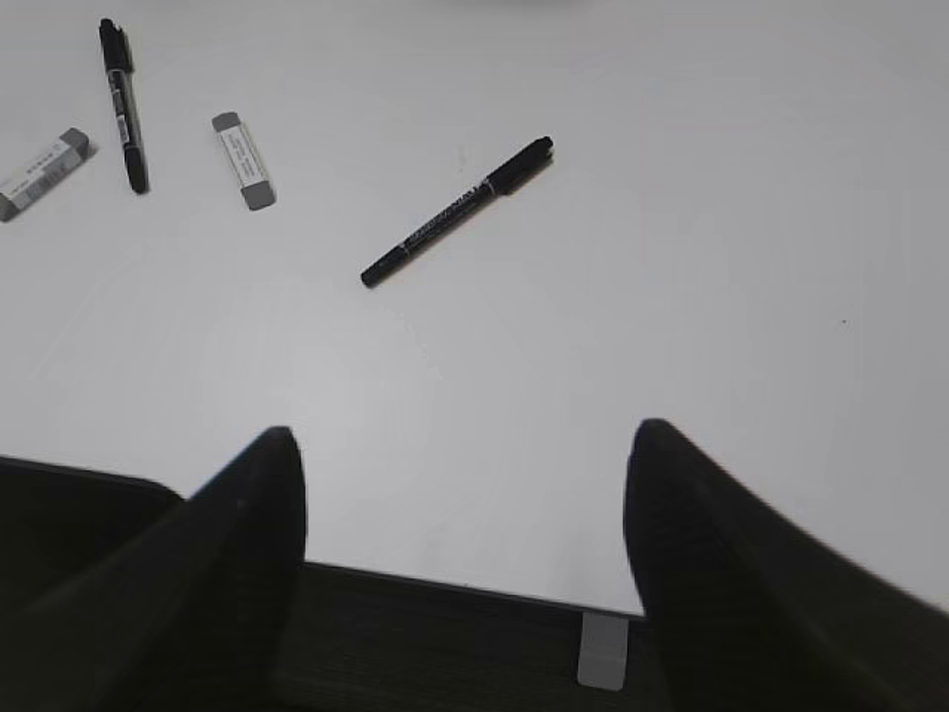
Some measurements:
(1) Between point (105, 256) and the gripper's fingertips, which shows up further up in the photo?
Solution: point (105, 256)
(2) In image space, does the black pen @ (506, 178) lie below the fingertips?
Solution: no
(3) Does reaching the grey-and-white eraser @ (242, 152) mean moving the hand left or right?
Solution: left
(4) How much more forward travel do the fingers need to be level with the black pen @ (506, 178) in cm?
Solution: 30.1
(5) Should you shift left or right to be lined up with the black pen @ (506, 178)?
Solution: right
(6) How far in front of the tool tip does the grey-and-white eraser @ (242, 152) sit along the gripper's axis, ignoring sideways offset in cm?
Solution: 31.6
